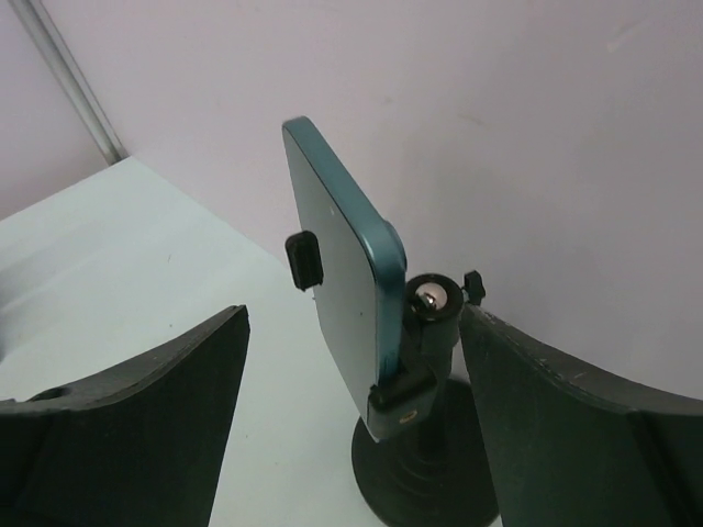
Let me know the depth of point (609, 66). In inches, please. 5.3
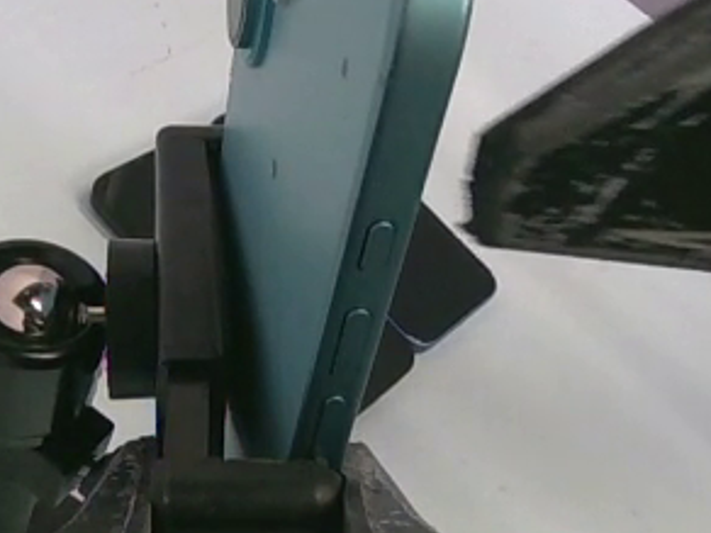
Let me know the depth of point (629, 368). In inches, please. 18.6
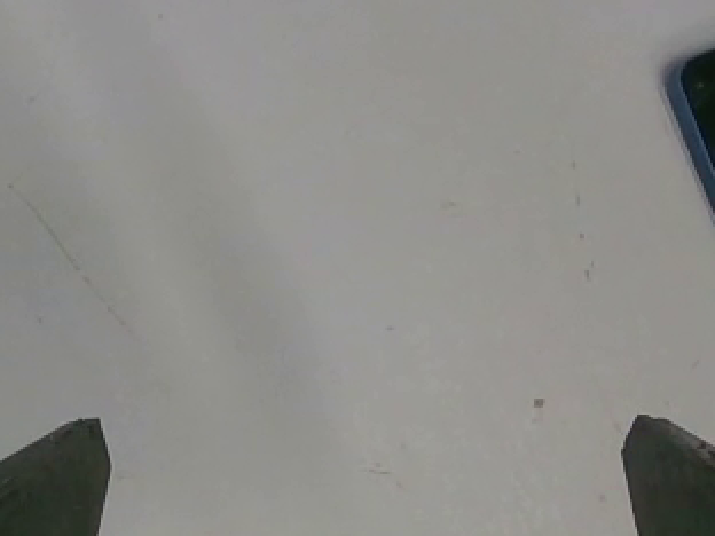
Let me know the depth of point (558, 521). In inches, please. 13.8
